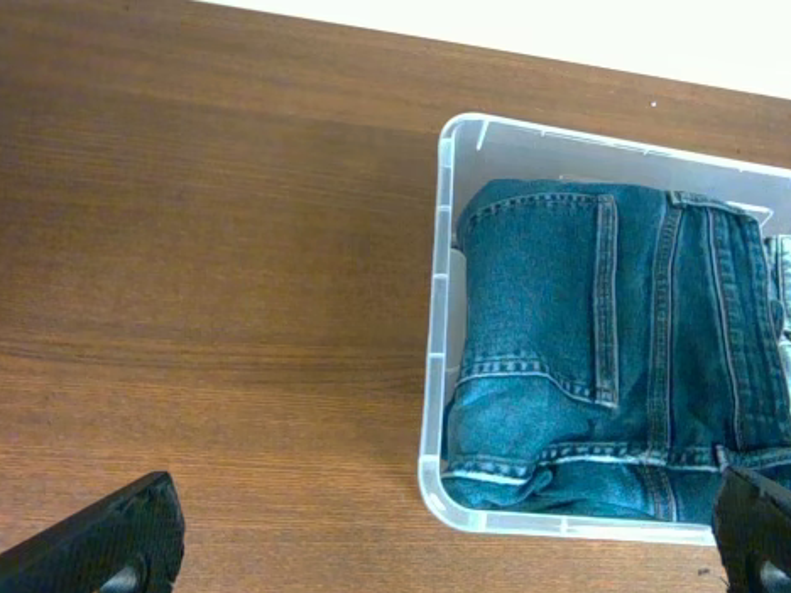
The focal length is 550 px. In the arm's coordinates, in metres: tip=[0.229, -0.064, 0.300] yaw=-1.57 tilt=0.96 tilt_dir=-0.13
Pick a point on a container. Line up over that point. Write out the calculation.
Container: at (438, 304)
Going straight down, the gripper lands at: (361, 569)
Gap right in the image ≈ 0.026 m
Gap up in the image ≈ 0.134 m
Image right, in the arm's axes = (cos(yaw), sin(yaw)) = (cos(-1.57), sin(-1.57)) = (0.001, -1.000)
Image up, in the arm's axes = (-sin(yaw), cos(yaw)) = (1.000, 0.001)
Move = gap right × image right + gap up × image up = 0.026 × (0.001, -1.000) + 0.134 × (1.000, 0.001) = (0.134, -0.026) m
New position = tip + move = (0.229, -0.064) + (0.134, -0.026) = (0.363, -0.090) m
Distance to move = √(0.134² + (-0.026)²) = 0.136 m
Lined up to begin with (within 0.02 m)? 0.136 ≥ 0.02, so no
